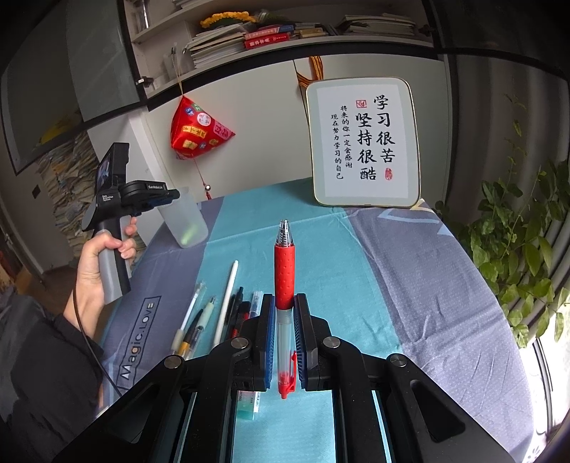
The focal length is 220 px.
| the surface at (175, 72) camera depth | 49.0 centimetres |
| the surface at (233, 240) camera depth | 37.5 centimetres |
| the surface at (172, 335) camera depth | 24.6 centimetres |
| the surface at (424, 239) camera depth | 27.3 centimetres |
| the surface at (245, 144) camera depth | 64.3 centimetres |
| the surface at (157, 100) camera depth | 53.5 centimetres |
